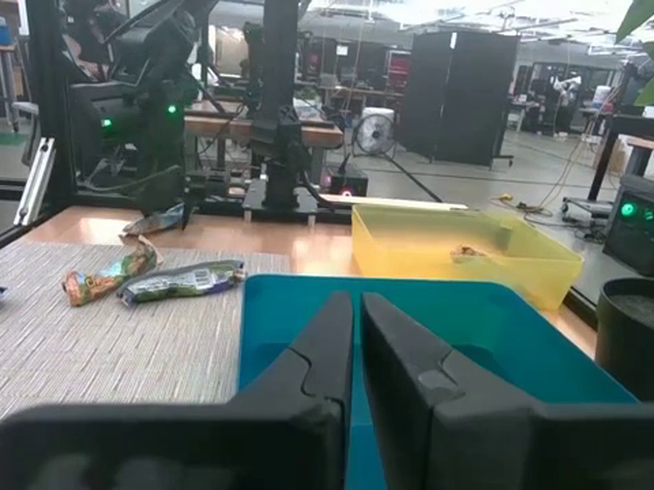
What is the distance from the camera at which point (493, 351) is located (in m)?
0.431

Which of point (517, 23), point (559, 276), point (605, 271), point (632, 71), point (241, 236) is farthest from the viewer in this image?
point (517, 23)

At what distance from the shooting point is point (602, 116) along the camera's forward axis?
12.127 ft

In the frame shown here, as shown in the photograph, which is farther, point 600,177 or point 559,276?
point 600,177

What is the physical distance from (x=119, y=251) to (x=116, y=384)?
0.896 ft

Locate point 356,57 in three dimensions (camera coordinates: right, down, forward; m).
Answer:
(0.282, -1.817, 4.279)

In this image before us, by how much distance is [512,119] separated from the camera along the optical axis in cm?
454.9

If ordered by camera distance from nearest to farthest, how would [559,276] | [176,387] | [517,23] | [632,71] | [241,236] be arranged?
[176,387] → [559,276] → [241,236] → [632,71] → [517,23]

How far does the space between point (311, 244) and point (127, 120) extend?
0.977ft

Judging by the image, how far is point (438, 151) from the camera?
4776 millimetres

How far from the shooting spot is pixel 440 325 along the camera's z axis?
0.430m

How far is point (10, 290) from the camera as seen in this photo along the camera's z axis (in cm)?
45.1

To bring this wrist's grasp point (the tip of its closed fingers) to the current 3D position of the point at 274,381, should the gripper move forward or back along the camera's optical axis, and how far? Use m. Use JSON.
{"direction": "back", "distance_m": 0.047}

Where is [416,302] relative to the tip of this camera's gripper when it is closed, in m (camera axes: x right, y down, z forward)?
(0.076, 0.036, 0.310)

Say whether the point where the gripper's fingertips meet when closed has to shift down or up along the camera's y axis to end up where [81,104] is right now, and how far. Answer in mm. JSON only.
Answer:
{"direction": "up", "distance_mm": 180}

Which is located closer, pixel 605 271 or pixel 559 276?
pixel 559 276

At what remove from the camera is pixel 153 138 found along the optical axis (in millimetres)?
558

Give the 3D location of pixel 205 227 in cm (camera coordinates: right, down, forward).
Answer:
(-19.0, -2.6, 68.1)

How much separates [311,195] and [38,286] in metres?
0.478

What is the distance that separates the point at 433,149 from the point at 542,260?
14.727 feet

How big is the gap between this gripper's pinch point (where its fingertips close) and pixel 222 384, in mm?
275

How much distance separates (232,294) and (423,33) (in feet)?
15.031

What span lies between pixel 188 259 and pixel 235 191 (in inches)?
10.05

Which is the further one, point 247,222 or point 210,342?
point 247,222

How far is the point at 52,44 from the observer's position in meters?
0.634

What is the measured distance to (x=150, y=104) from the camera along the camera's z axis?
53.3 cm

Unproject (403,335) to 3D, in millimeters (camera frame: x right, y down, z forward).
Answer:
(14, 16, 79)
